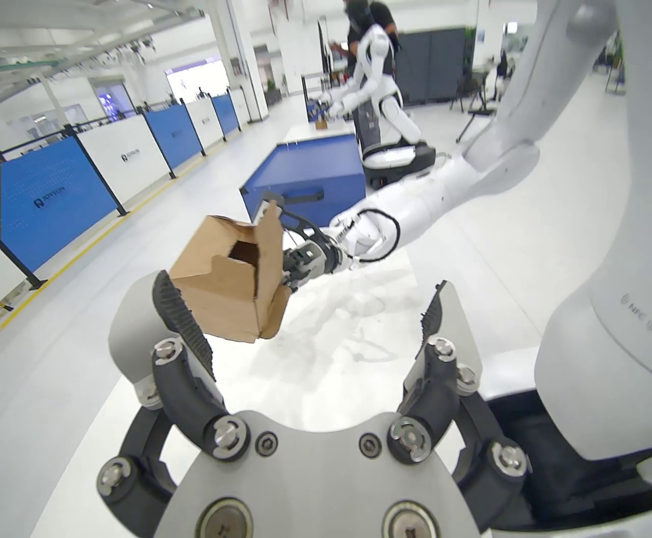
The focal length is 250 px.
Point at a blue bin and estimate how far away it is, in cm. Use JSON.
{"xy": [318, 176], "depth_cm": 79.5}
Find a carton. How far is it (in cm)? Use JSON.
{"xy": [227, 275], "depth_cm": 21.3}
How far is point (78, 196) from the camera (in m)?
2.600
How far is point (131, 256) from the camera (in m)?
2.244
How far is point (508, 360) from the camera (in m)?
0.715
